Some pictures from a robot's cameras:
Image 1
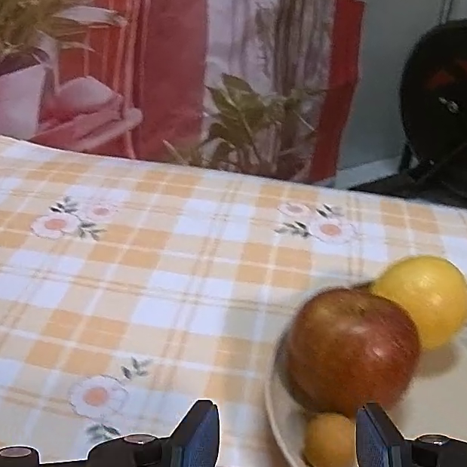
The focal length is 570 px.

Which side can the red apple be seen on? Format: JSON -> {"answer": "right"}
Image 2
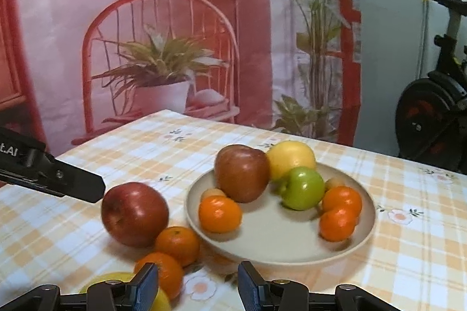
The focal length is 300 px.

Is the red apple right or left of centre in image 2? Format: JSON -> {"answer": "left"}
